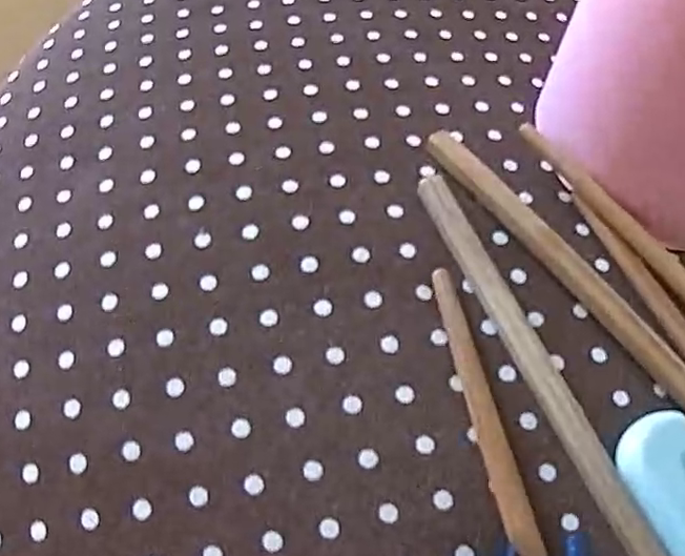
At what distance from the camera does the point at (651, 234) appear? 16.4 centimeters
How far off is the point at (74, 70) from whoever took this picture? 19.0 centimeters
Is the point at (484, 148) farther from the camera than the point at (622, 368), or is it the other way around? the point at (484, 148)
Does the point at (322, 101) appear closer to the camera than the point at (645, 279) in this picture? nope
